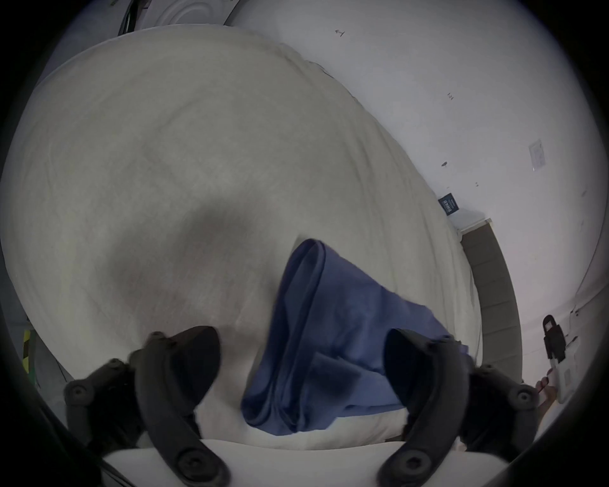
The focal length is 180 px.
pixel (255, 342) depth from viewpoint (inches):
4
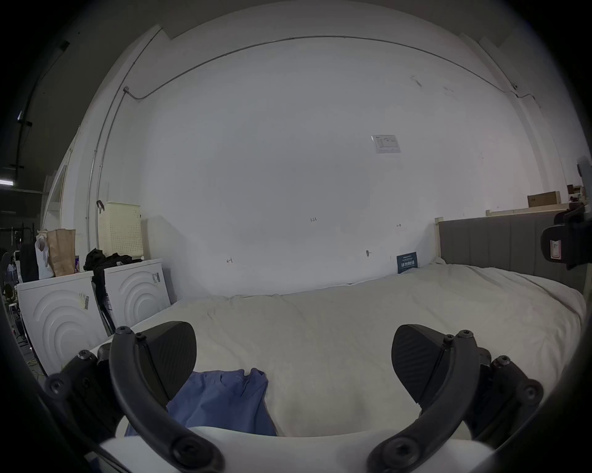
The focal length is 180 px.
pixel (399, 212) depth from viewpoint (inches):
44
